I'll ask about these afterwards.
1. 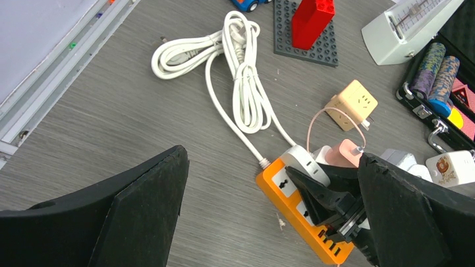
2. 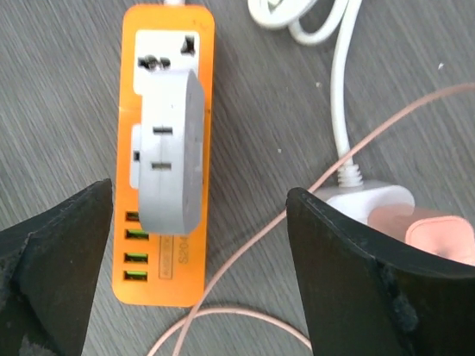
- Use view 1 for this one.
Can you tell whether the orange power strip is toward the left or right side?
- right
